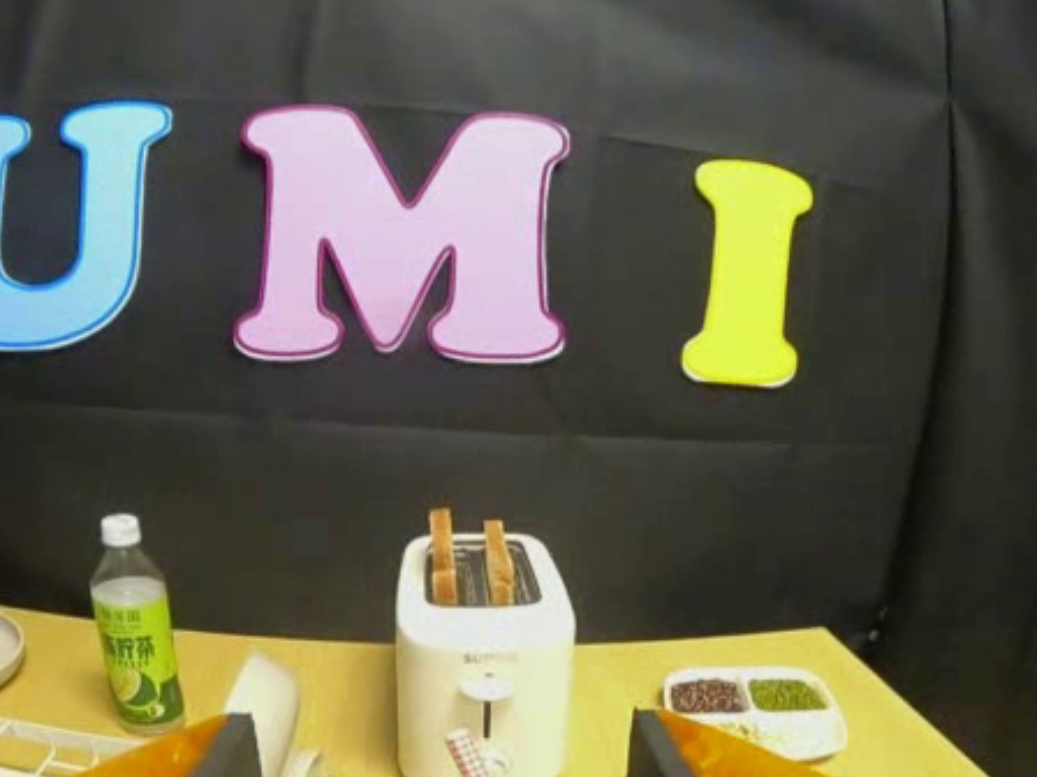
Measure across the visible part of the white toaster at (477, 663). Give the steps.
Physical span ≈ 11.2 cm
Edge pixels: (396, 663), (570, 663)
Span in the image = 570 − 396 = 174 px
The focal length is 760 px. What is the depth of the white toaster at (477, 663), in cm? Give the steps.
Distance = focal length × physical span / span in the image = 760 × 11.2 / 174 = 48.9 cm
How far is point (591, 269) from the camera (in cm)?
78.3
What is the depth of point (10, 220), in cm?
69.6
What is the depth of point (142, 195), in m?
0.71
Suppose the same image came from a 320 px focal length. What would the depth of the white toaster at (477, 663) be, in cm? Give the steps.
Distance = focal length × physical span / span in the image = 320 × 11.2 / 174 = 20.6 cm
